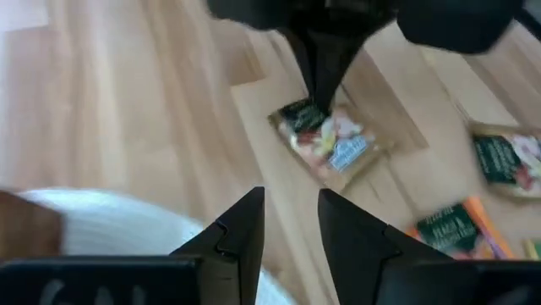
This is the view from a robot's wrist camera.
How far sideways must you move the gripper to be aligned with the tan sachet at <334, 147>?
Right 3.6 centimeters.
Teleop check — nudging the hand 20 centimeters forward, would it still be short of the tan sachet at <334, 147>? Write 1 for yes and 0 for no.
0
